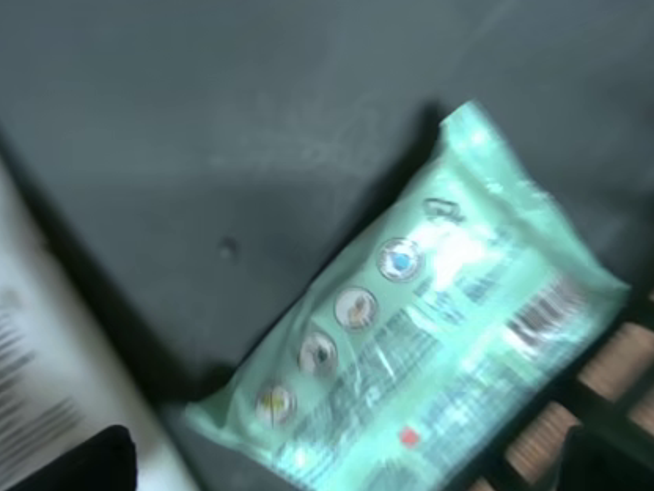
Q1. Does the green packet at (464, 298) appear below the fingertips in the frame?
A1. No.

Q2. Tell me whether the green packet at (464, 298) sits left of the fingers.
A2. No.

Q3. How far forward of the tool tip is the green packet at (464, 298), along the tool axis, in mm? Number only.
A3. 67

